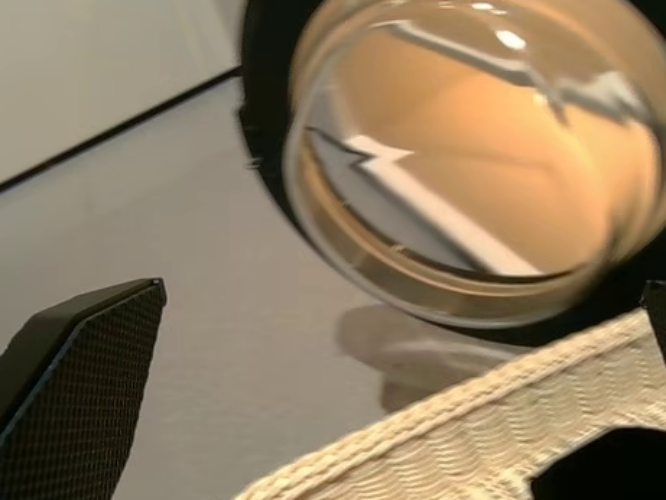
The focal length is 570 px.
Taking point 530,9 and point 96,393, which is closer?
point 96,393

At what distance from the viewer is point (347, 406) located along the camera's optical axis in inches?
31.38

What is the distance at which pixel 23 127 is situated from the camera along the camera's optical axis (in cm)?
166.9

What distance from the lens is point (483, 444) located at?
30.7 centimetres

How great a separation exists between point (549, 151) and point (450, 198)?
0.286 ft

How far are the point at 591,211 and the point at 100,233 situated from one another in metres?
1.22

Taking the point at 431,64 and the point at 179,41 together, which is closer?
the point at 431,64

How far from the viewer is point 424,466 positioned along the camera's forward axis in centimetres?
30.0

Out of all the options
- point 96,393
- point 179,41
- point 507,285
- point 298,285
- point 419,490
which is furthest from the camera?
point 179,41

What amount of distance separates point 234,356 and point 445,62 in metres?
0.69

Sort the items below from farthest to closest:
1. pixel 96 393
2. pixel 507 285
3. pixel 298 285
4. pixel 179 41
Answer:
1. pixel 179 41
2. pixel 298 285
3. pixel 507 285
4. pixel 96 393

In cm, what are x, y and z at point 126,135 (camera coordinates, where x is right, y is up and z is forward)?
(-62.7, 34.9, 171.6)

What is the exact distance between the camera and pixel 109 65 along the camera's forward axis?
1666 mm

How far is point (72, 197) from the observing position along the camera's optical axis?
1.53 metres

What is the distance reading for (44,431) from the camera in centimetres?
7.0

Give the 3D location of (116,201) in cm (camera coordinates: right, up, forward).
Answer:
(-54.9, 12.2, 143.5)

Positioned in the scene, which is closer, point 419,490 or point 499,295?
point 419,490

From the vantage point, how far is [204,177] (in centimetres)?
138.8

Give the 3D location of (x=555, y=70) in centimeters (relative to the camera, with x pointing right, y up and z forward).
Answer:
(13.3, 10.7, 33.1)

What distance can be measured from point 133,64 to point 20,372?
180.4cm

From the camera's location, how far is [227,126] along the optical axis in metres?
1.54

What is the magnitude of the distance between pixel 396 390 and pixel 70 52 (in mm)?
1398

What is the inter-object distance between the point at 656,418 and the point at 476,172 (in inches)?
7.65
